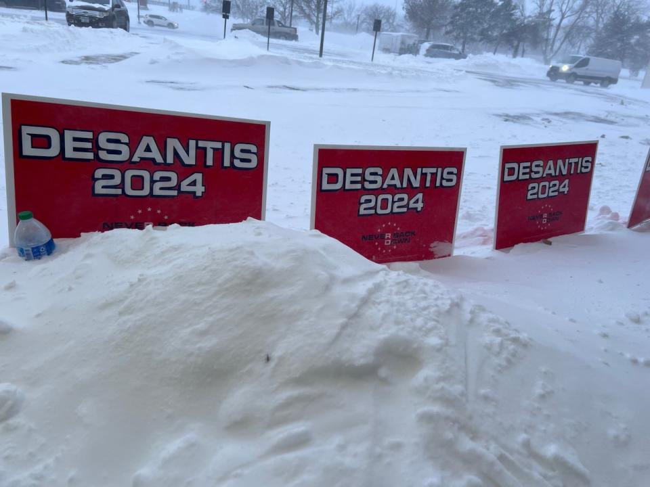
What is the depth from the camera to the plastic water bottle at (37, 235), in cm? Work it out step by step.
Edges: (29, 211), (29, 260)
Physical span across the view ≈ 27.8 cm
Span in pixels = 260 − 211 = 49 px
Focal length ≈ 500 px
Depth = focal length × physical span / span in pixels = 500 × 27.8 / 49 = 283.7 cm
